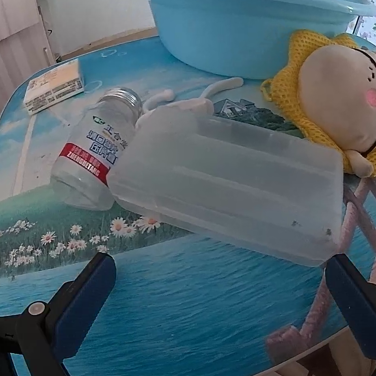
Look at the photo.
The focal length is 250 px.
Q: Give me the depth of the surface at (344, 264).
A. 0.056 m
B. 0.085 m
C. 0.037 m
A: B
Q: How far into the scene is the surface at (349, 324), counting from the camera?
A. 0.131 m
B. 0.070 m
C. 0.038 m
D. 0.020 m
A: B
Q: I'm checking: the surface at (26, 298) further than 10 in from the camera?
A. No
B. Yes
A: A
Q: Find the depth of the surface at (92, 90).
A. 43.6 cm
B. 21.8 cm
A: B
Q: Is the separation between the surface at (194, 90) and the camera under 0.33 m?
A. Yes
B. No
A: A
